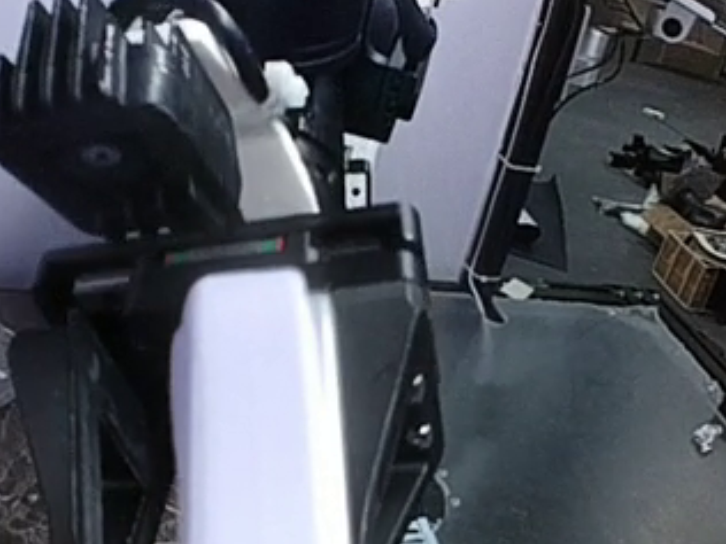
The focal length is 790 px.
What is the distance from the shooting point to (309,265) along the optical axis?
7.19 inches

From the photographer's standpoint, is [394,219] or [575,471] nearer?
[394,219]

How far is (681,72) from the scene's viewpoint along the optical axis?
17.491ft

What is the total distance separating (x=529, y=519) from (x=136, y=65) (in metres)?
0.513

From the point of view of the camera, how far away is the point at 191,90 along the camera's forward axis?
0.128 m

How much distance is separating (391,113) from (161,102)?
0.617 ft

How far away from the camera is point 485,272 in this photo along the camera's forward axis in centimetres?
84.7

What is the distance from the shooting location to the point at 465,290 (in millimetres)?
854

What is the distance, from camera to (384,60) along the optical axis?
0.944ft

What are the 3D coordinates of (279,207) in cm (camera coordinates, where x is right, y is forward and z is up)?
(-2.2, 20.7, 1.7)

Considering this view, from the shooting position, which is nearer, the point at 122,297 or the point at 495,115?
the point at 122,297

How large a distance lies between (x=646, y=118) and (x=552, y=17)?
4691 millimetres

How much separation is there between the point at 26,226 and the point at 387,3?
20.72 inches

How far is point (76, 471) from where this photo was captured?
6.17 inches

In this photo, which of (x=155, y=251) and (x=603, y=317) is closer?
(x=155, y=251)

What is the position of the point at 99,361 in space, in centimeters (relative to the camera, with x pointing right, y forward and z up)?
(-6.0, 17.4, -2.1)

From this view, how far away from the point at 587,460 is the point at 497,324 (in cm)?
20.4

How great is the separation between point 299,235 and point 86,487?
76mm

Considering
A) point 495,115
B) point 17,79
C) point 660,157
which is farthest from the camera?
point 660,157

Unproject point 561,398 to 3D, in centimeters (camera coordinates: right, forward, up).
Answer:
(18.5, 71.0, -11.6)

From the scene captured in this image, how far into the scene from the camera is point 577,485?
603mm

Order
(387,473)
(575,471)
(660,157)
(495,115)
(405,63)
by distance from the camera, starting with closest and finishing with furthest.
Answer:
(387,473), (405,63), (575,471), (495,115), (660,157)

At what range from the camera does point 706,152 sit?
3.938 meters
